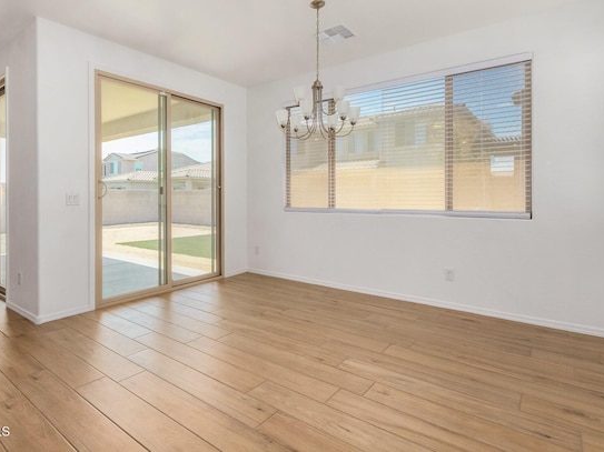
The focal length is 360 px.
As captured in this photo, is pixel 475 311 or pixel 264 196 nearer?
pixel 475 311

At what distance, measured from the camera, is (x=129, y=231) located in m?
3.88

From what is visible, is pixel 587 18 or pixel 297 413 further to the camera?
pixel 587 18

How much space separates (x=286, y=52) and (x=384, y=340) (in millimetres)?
3041

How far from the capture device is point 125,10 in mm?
2952

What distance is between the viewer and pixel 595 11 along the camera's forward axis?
2938mm

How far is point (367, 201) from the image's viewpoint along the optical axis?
417cm

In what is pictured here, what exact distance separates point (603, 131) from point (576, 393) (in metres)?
2.03

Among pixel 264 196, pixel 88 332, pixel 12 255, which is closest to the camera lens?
pixel 88 332

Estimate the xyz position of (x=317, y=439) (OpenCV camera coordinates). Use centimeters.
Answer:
(7, 96, 164)

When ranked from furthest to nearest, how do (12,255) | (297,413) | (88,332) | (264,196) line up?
(264,196) > (12,255) > (88,332) > (297,413)

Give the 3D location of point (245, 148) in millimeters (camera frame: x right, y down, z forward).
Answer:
(-814, -1113, 5189)

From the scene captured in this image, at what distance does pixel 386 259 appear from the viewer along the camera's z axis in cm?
403

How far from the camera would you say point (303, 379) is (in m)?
2.20

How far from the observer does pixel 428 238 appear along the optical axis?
377 centimetres

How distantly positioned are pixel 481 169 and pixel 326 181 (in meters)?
1.73

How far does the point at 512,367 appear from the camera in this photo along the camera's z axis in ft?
7.91

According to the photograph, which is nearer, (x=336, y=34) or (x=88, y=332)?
(x=88, y=332)

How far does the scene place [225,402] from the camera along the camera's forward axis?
1.92 metres

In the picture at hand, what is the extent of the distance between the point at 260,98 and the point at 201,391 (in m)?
4.03

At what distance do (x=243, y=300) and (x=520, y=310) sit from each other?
8.62 feet

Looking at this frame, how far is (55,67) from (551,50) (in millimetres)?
4243

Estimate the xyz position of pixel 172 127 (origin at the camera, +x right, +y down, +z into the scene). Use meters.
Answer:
(-1.52, -1.16, 4.23)
